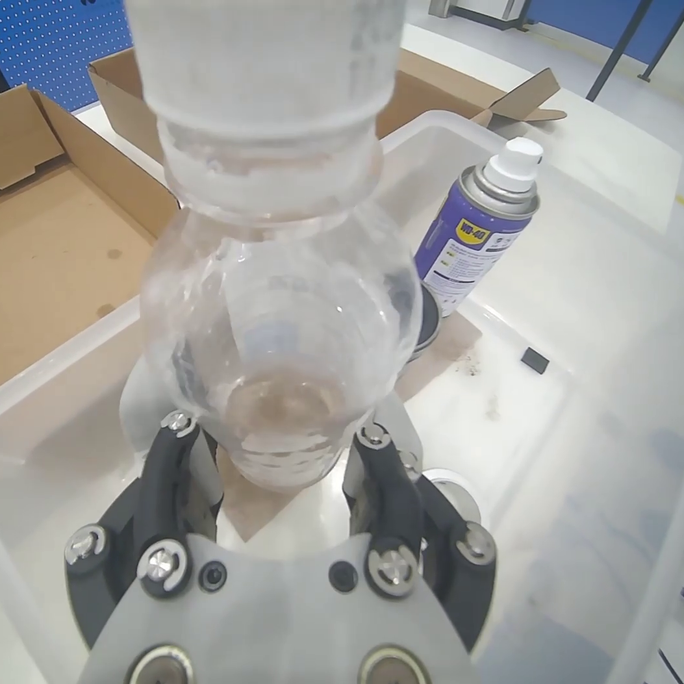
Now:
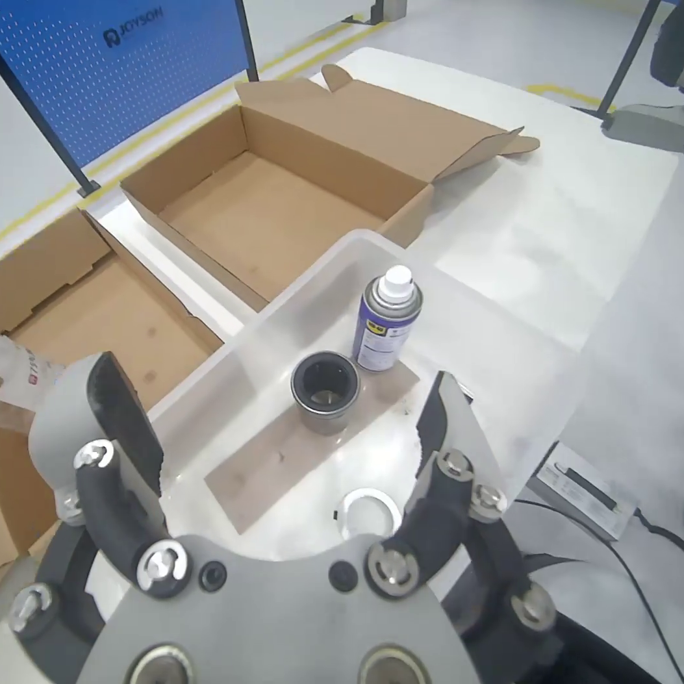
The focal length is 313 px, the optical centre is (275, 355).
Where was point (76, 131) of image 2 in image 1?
[31, 84]
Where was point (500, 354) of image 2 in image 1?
[602, 293]
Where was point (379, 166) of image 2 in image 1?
[423, 87]
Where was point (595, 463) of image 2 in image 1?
hidden
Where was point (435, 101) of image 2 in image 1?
[453, 66]
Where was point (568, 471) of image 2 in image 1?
hidden
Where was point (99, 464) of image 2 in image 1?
on the gripper
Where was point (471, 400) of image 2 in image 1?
[547, 362]
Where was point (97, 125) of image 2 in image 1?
[57, 82]
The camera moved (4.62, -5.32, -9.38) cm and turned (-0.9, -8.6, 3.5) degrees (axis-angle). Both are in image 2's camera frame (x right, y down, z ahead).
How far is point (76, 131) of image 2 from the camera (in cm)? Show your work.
Same point in image 1: (31, 84)
Lens distortion: too large to triangulate
Estimated depth ≈ 177.5 cm
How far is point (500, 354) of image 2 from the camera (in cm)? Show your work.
Same point in image 1: (602, 293)
Lens distortion: too large to triangulate
Estimated depth ≈ 23.9 cm
